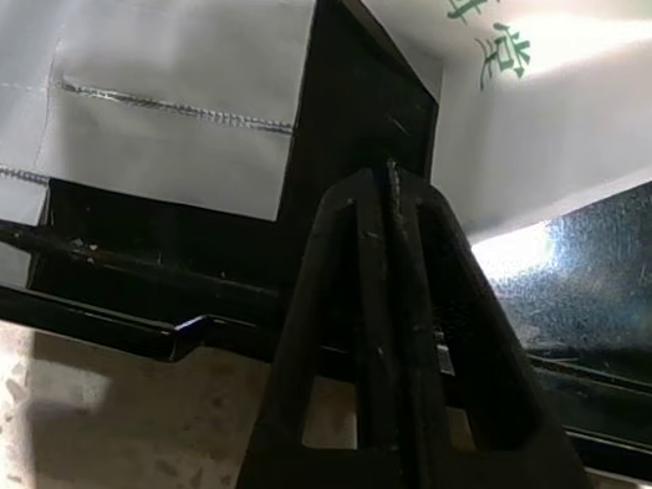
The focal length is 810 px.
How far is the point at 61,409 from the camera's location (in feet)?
0.510

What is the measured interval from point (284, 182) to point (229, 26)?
3.0cm

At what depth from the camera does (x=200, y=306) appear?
146mm

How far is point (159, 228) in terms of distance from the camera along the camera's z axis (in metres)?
0.150

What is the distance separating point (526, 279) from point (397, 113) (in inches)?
1.49

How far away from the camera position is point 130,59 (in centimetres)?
14.5

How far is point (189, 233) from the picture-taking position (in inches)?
5.89

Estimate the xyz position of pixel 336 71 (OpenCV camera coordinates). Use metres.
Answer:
(0.002, -0.031, 0.146)

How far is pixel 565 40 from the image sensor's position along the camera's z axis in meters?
0.127

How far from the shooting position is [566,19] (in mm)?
127

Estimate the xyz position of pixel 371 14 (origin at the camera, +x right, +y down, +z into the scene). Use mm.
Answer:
(8, -41, 143)

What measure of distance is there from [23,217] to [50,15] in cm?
3.8

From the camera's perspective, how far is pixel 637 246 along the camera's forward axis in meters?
0.146

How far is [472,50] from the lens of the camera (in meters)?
0.131

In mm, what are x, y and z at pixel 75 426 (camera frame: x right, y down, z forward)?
(-49, 35, 155)

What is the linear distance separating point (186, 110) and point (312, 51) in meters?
0.025

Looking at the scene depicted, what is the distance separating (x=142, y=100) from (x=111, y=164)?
1.3 cm

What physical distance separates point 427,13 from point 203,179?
0.163ft
